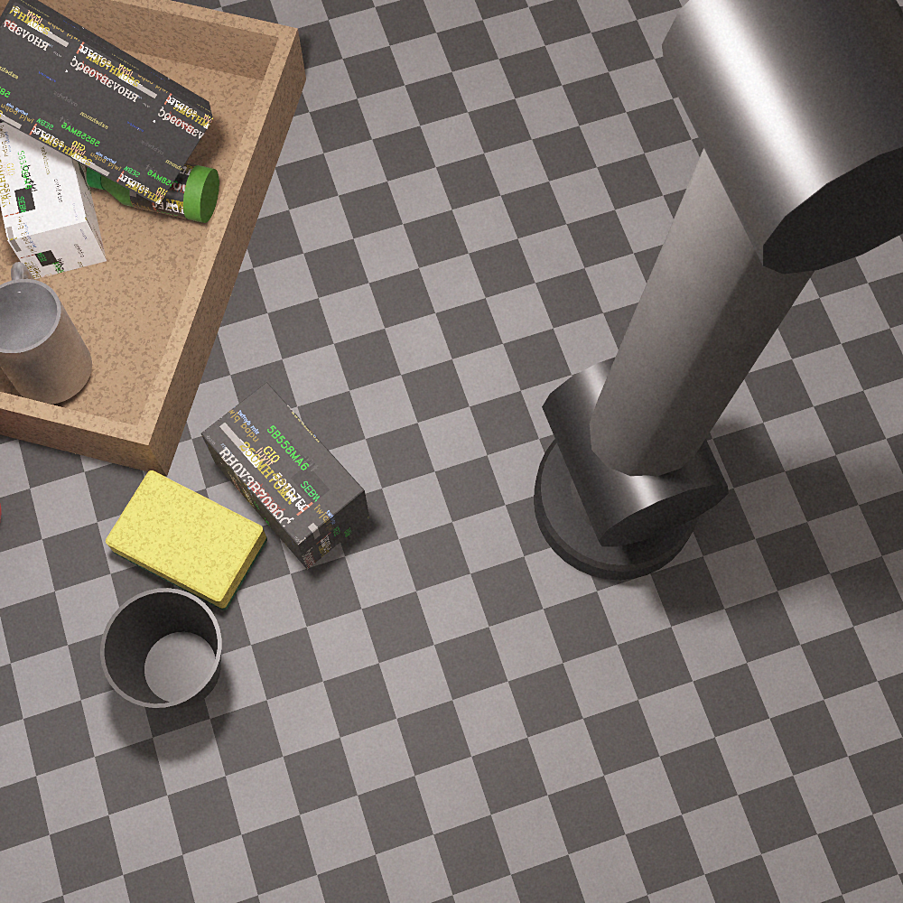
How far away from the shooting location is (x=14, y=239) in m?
1.119

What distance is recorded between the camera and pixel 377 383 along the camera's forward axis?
115.5 cm

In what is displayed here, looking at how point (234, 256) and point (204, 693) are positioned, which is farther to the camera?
point (234, 256)

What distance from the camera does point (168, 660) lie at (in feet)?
3.509

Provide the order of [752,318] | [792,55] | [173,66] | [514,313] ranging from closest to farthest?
[792,55] → [752,318] → [514,313] → [173,66]

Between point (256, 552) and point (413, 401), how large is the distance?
18.4 centimetres

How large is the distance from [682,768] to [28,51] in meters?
0.744

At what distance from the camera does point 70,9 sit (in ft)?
4.024

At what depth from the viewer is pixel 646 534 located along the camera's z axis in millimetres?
1013

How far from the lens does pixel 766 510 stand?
43.95 inches

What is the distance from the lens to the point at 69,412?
3.493ft

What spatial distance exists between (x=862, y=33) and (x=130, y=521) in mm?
705

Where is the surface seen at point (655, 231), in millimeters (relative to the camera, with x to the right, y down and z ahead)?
(180, -194, 1204)

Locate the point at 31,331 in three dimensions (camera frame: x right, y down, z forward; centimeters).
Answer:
(-35.1, -10.0, 113.9)

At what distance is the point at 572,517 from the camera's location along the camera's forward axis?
1.078m

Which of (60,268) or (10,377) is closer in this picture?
(10,377)

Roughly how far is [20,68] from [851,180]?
72.1 cm
